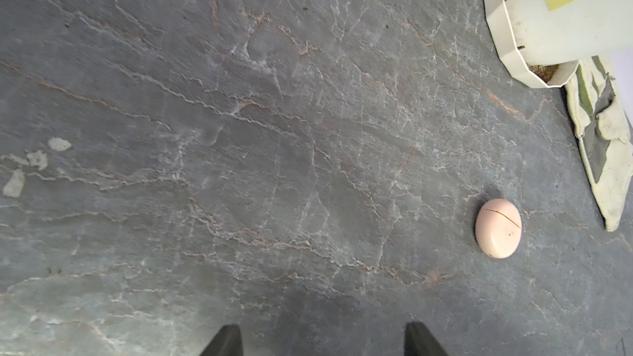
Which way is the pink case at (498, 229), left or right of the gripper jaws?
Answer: right
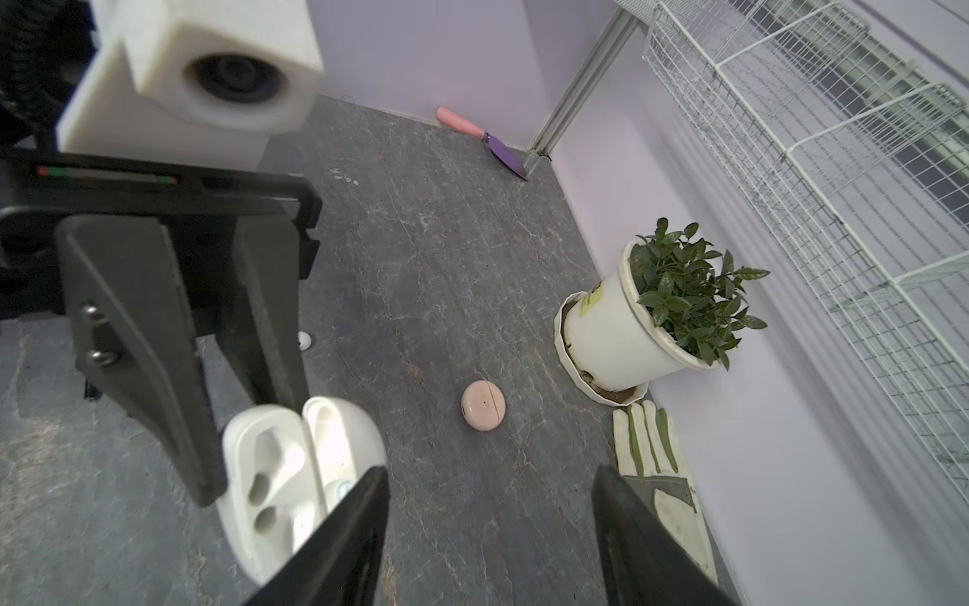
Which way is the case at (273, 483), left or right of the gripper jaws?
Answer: left
